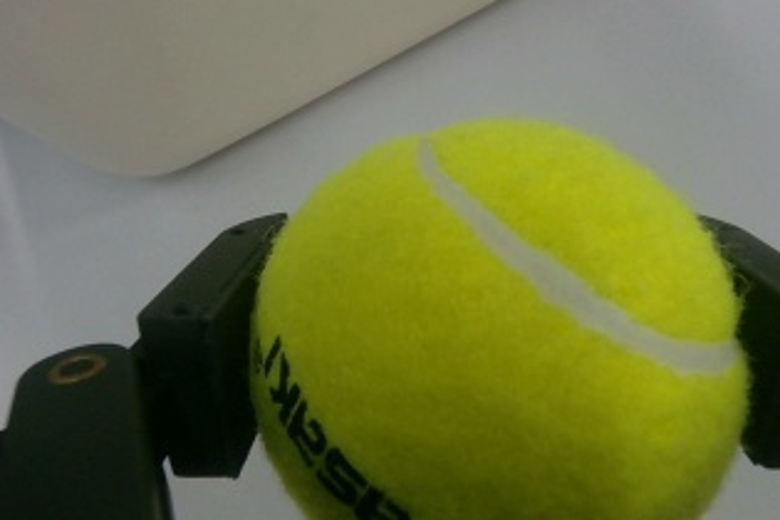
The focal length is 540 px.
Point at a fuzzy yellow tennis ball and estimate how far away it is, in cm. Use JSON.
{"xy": [501, 372], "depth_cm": 5.7}
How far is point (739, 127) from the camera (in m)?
0.18
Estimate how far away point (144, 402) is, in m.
0.07
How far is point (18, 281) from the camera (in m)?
0.19
